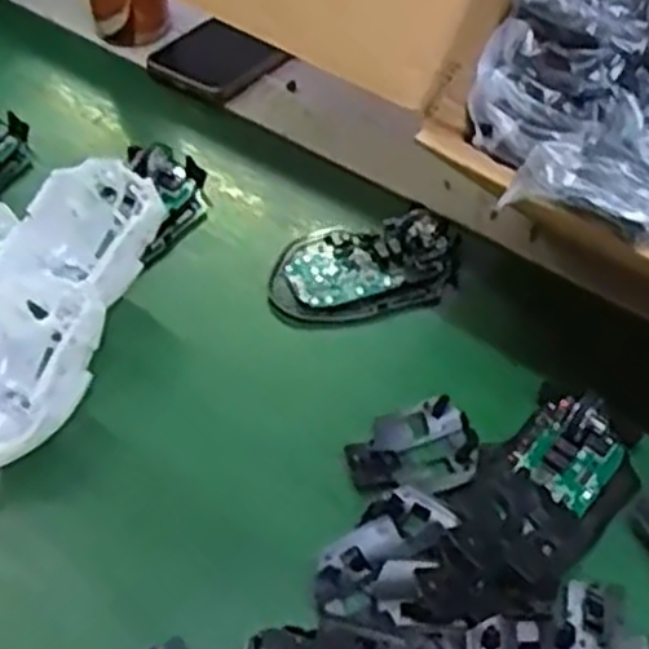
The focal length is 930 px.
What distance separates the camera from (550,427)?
466 millimetres

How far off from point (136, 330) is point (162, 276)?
0.153ft

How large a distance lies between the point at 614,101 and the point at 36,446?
1.096 feet

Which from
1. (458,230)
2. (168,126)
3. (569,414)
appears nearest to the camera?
(569,414)

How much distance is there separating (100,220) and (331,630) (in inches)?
11.24

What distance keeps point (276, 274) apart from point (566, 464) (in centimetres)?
20.4

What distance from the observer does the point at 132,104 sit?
75.2 centimetres

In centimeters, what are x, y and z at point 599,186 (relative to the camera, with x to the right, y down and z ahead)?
(11.4, -5.7, 37.7)

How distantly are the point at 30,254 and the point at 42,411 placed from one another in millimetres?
116

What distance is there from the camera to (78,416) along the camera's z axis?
503mm

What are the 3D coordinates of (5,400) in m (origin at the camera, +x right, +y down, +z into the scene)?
(-0.168, 0.041, 0.514)

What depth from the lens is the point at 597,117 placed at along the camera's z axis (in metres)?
0.434

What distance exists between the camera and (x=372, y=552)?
0.429 metres

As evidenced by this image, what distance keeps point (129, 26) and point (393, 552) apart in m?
0.465

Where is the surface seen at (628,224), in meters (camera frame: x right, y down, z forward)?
(0.126, -0.041, 0.375)

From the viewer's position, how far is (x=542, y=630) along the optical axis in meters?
0.384

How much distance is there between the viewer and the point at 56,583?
472mm

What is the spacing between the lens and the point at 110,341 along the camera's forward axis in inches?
20.82

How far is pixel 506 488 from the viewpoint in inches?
17.37

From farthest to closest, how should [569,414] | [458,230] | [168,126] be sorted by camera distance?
[168,126] > [458,230] > [569,414]

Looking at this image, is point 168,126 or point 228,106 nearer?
point 228,106

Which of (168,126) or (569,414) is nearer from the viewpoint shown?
(569,414)
